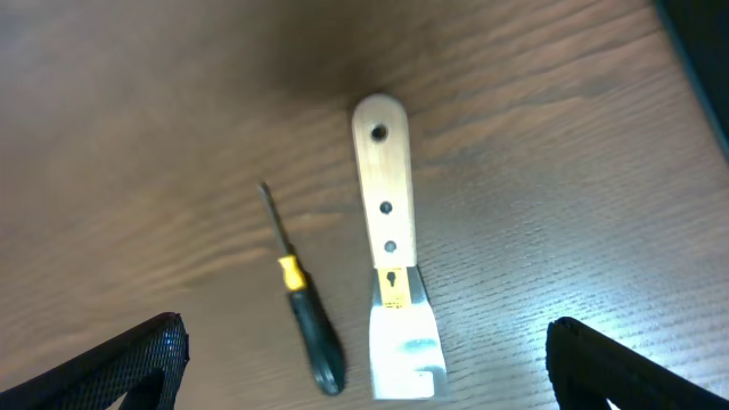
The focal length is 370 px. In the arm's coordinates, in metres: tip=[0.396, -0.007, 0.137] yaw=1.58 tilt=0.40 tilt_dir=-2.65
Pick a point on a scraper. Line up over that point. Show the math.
Scraper: pixel (406, 353)
Going straight down, the gripper lands at: (407, 238)
Offset right in the image: about -0.001 m
Offset up in the image: about -0.081 m
Image right, in the arm's axes = (cos(yaw), sin(yaw)) = (cos(1.58), sin(1.58)) = (-0.009, 1.000)
Image up, in the arm's axes = (-sin(yaw), cos(yaw)) = (-1.000, -0.009)
Move = offset right * image right + offset up * image up = -0.001 * (-0.009, 1.000) + (-0.081) * (-1.000, -0.009) = (0.081, 0.000) m
New position = tip + move = (0.396, -0.007) + (0.081, 0.000) = (0.477, -0.007) m
Distance to move = sqrt(0.081^2 + 0.000^2) = 0.081 m
Lined up before moving (within 0.02 m)? 0.081 >= 0.02, so no
